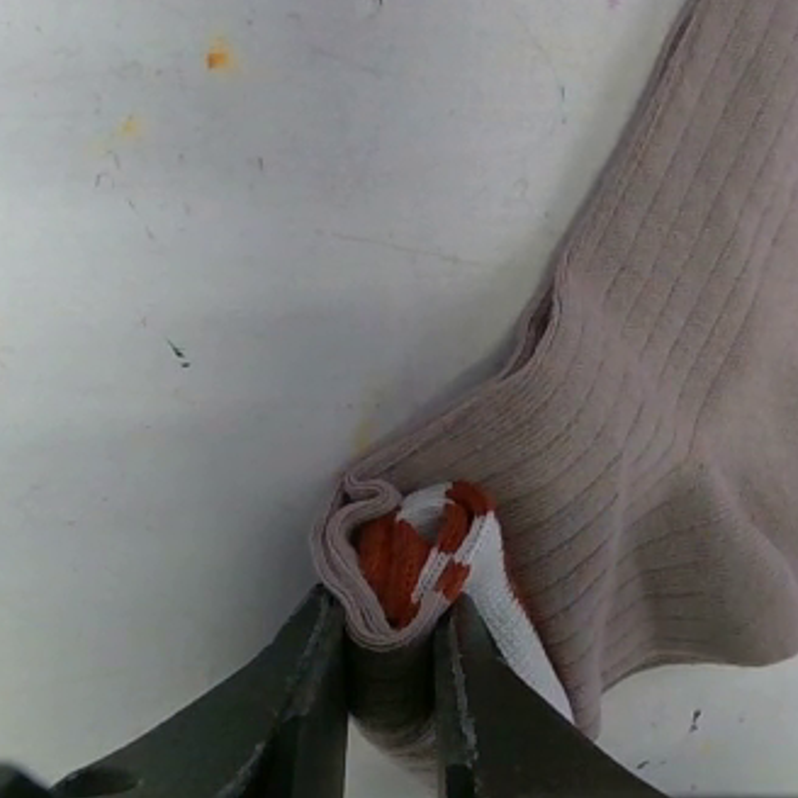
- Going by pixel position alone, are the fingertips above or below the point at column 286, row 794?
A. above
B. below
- A. above
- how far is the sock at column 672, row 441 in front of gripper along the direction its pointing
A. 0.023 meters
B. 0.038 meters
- B. 0.038 meters
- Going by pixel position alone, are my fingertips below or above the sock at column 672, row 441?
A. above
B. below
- B. below
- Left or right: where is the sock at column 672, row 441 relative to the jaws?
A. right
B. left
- A. right
